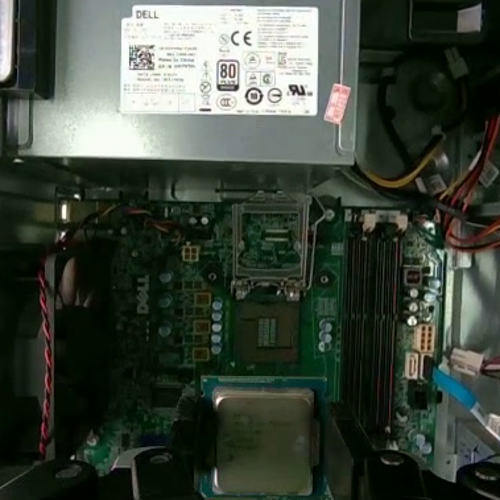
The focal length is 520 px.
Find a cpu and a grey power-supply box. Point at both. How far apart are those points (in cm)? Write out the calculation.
Cpu: at (259, 437), depth: about 15.6 cm
Grey power-supply box: at (194, 74), depth: about 20.6 cm
Gap across the image: about 12.8 cm
Depth gap = 20.6 - 15.6 = 5.0 cm
Straight-line distance = sqrt(gap across the image^2 + depth gap^2) = sqrt(12.8^2 + 5.0^2) = 13.7 cm
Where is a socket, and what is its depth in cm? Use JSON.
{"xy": [272, 246], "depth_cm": 34.9}
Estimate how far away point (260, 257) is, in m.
0.349
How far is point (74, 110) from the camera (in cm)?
20.6
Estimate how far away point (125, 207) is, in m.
0.349
